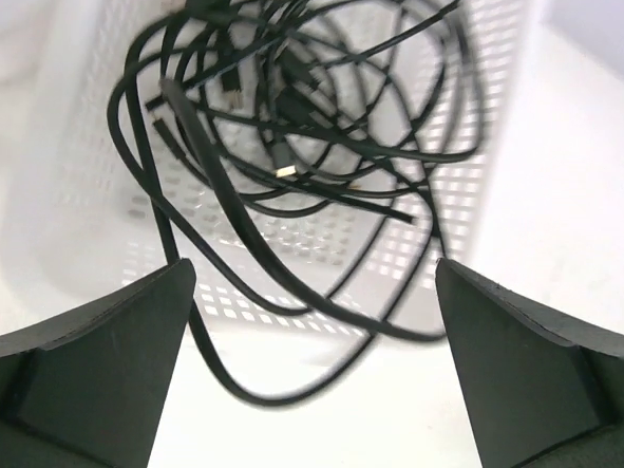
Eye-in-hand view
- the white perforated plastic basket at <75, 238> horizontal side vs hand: Left.
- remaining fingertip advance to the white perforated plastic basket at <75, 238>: 6.6 centimeters.
